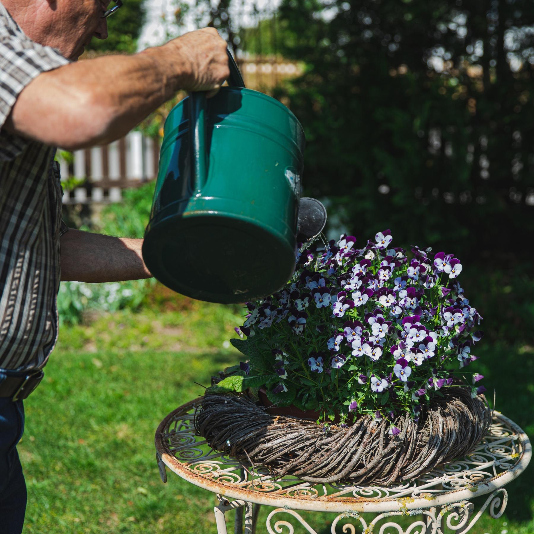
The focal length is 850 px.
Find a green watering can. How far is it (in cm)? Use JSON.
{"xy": [230, 197], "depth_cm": 116.8}
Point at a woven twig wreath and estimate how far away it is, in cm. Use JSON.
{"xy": [348, 443], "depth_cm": 129.7}
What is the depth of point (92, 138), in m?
1.046
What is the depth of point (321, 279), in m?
1.405
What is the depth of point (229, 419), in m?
1.373
